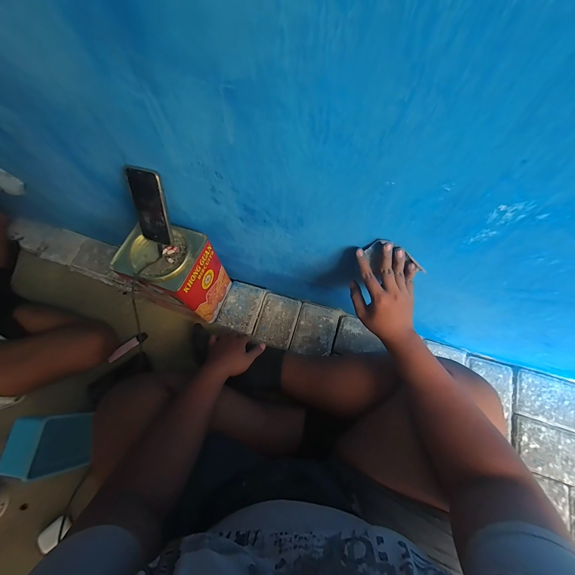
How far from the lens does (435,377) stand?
410 millimetres

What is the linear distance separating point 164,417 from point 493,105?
0.584m

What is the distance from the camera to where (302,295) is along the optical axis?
758mm

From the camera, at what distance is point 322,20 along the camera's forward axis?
0.696 feet

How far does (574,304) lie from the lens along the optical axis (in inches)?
15.76

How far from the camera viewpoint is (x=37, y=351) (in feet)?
2.013

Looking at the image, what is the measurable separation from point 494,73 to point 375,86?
3.52 inches

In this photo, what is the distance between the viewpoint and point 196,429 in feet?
1.504

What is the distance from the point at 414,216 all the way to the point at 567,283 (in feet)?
0.772

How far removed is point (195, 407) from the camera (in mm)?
477

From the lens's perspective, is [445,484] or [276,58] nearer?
[276,58]

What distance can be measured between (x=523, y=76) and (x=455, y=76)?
46 mm

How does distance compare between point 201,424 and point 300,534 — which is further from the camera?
point 201,424

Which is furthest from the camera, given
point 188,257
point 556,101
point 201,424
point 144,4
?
point 188,257

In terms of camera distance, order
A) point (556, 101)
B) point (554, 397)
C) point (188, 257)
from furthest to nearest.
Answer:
point (554, 397), point (188, 257), point (556, 101)

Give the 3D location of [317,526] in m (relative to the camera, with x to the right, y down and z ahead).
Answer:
(0.033, 0.260, 0.290)

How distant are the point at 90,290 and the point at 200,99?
734 millimetres

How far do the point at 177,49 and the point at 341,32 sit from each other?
166 millimetres

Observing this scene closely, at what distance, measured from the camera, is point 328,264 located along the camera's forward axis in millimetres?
553

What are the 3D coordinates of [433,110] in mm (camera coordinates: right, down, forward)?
(133, -161, 242)

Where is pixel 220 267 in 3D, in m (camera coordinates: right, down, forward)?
(-0.170, -0.051, 0.680)

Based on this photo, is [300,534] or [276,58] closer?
[276,58]

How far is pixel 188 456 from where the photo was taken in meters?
0.434
